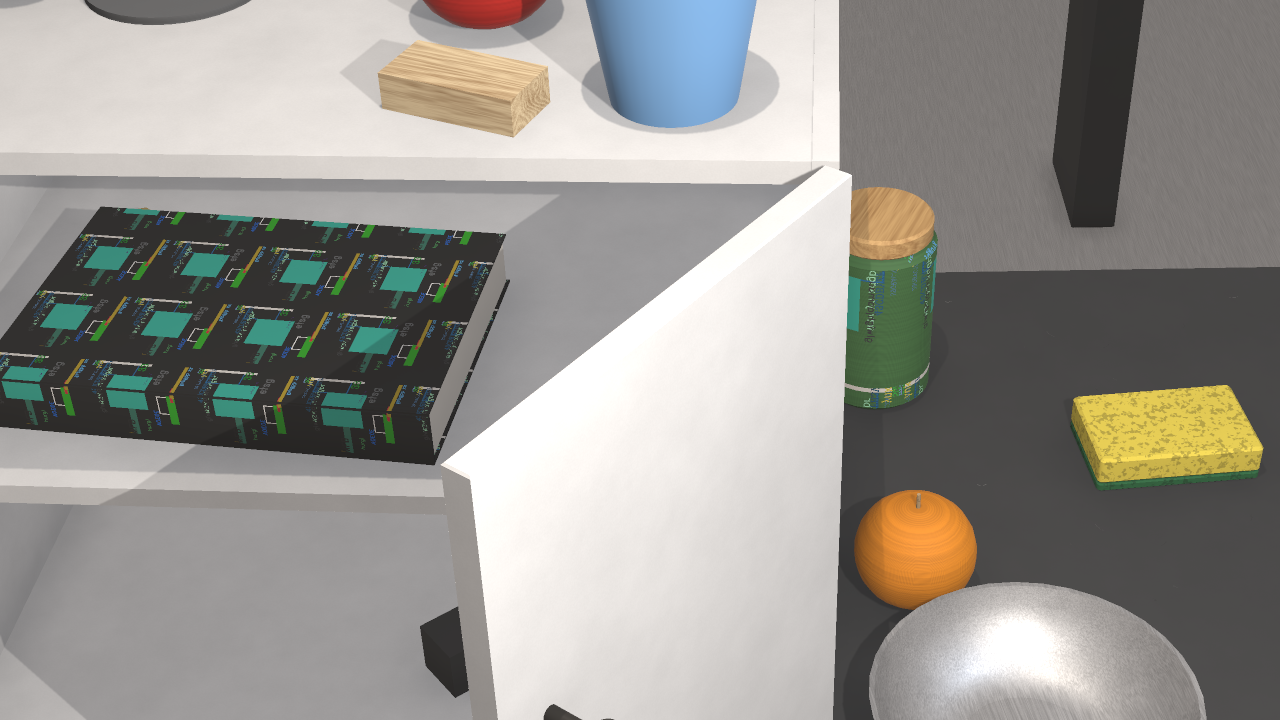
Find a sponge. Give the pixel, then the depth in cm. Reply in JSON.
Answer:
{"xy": [1165, 437], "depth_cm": 125.7}

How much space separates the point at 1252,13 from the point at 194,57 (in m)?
2.935

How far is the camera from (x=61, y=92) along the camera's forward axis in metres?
0.896

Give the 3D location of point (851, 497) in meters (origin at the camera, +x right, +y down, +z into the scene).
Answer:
(0.140, 0.091, 1.260)

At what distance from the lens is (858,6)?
11.705 feet

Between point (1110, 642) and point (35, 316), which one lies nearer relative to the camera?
point (35, 316)

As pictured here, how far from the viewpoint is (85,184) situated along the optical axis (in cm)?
121.2

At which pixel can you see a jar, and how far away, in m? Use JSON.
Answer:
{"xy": [889, 297], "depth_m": 1.270}

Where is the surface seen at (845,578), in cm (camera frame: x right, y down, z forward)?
(12.9, 13.7, 119.8)

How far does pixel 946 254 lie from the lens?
2.888 metres

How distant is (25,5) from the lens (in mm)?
973

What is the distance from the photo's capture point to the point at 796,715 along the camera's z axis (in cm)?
97.1

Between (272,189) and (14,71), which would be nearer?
(14,71)

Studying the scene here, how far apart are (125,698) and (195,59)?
0.409 metres

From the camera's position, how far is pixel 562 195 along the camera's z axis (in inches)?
46.50

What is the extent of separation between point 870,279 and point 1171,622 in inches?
11.49

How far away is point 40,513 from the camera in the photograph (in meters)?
1.210

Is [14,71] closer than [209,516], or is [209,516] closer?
[14,71]

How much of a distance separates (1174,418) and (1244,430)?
0.148 ft
